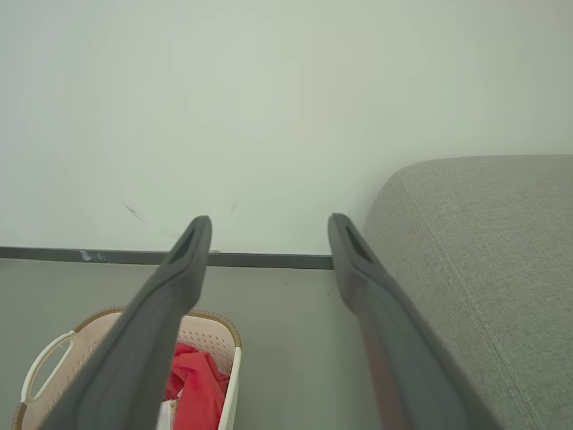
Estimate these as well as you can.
Please determine whether the surface at (555,173) is closer to the camera than the surface at (347,244). No
The surface at (396,125) and the surface at (12,293): which one is nearer to the camera? Tell me briefly. The nearer one is the surface at (396,125).
The surface at (330,188) is how far from the surface at (12,293) (centimetres)? Tell me briefly. ~86.1 centimetres
What is the distance between the camera and the surface at (236,179) (centimetres)? Tell me briefly. The depth is 61.4 centimetres.
depth from camera for the surface at (455,235)
(Unit: centimetres) Tell me briefly. Approximately 33.6 centimetres.
The surface at (330,188) is how far from the camera (centimetres)? Tell me briefly. Its depth is about 61.4 centimetres.
Not the pixel distance, the real one: how far is the surface at (555,173) from the surface at (396,125) (centimetres)? Tell me briefly. Somewhere around 22.7 centimetres.
